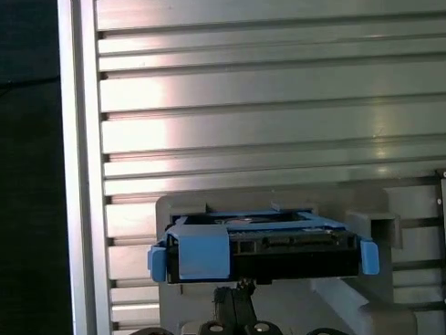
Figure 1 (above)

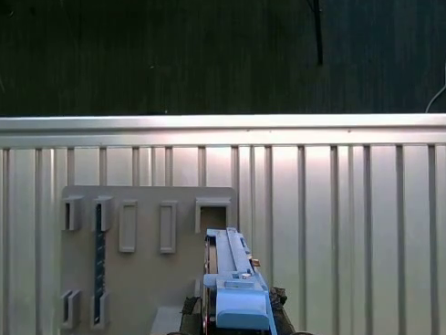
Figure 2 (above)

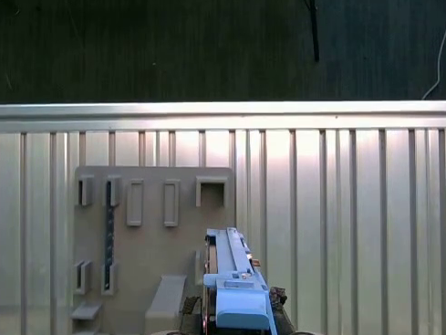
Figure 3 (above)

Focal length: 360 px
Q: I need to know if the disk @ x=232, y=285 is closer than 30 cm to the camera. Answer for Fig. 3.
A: Yes.
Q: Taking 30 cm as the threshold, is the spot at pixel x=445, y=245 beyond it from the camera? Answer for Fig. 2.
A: Yes.
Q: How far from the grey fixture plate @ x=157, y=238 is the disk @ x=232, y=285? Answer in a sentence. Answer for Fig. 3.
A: It's about 33.6 cm.
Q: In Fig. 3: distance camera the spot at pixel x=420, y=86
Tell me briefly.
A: 132.0 cm from the camera.
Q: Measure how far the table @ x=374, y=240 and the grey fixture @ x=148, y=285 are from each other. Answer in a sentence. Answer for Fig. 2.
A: I'd say 27.5 cm.
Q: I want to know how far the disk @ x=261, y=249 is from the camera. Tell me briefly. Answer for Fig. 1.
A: Somewhere near 19.0 cm.
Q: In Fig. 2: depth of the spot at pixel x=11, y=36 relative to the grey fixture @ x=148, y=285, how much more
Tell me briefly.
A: by 80.2 cm
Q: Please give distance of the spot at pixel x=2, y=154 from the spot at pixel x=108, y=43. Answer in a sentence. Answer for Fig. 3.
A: They're about 92.1 cm apart.
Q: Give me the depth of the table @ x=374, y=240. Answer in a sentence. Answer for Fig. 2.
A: It's 43.8 cm away.
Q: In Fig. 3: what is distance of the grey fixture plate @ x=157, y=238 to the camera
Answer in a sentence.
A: The depth is 46.1 cm.
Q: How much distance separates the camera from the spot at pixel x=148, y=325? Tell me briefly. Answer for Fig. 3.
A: Roughly 32.8 cm from the viewpoint.
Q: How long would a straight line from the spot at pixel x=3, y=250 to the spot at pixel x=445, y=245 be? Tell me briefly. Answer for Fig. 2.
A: About 53.2 cm.
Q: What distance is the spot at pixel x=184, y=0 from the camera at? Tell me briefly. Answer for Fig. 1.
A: Estimated at 34.4 cm.
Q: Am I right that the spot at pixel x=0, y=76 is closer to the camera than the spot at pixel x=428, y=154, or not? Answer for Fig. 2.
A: No.
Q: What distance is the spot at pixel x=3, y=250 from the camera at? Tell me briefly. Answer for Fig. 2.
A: Approximately 42.3 cm.
